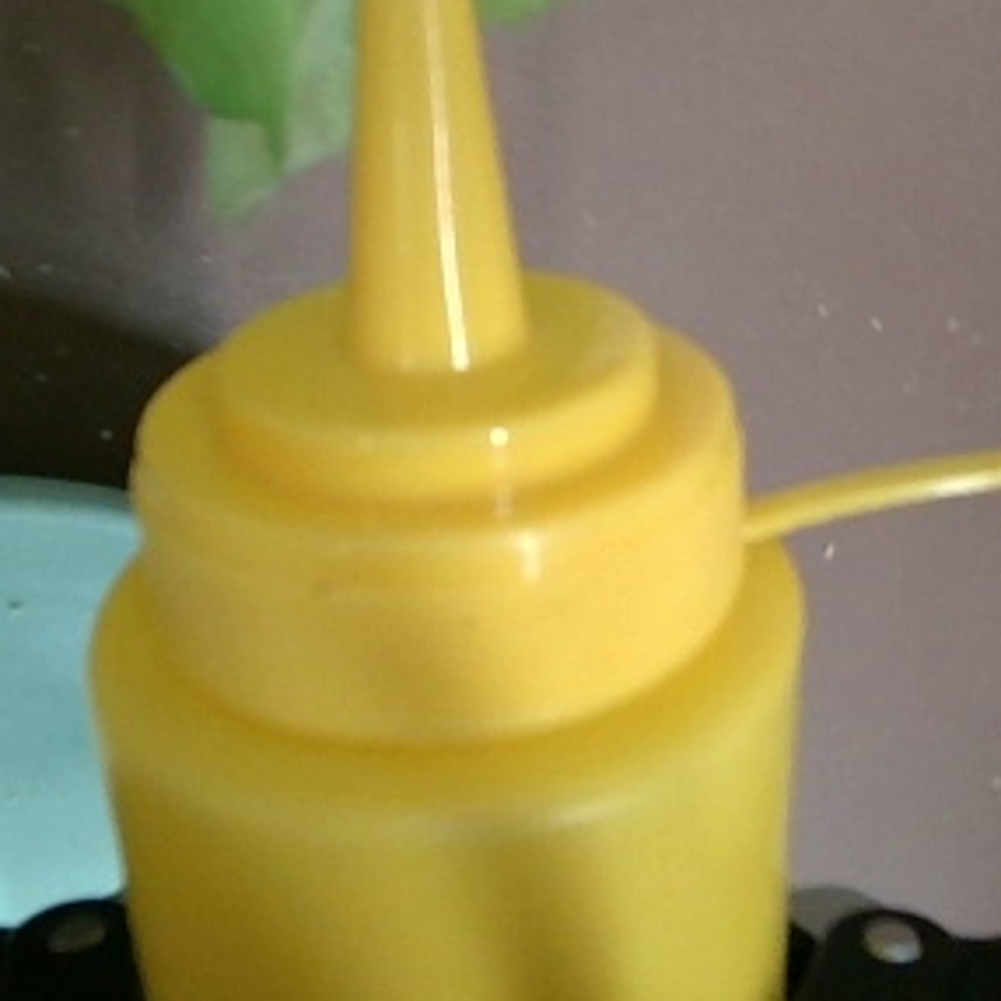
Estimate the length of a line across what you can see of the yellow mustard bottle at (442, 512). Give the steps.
True size: about 3.7 cm
Opposite edges: (138, 512), (743, 512)
Apparent size = 743 - 138 = 605 px
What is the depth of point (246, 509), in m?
0.076
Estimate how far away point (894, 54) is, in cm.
24.8
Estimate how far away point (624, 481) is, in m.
0.078
